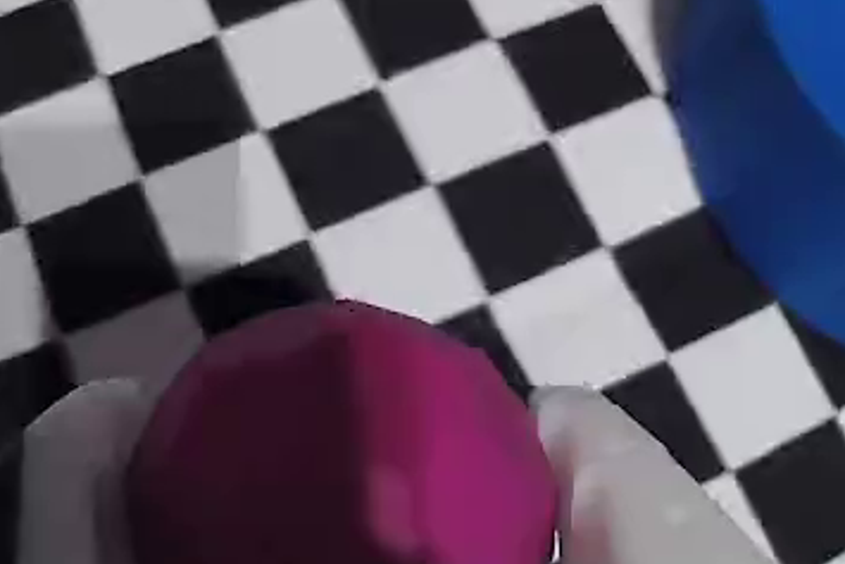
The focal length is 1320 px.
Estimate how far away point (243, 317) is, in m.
0.19
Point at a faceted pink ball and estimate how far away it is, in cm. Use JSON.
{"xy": [341, 481], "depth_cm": 9.7}
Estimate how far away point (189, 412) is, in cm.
10.7
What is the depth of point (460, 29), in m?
0.21
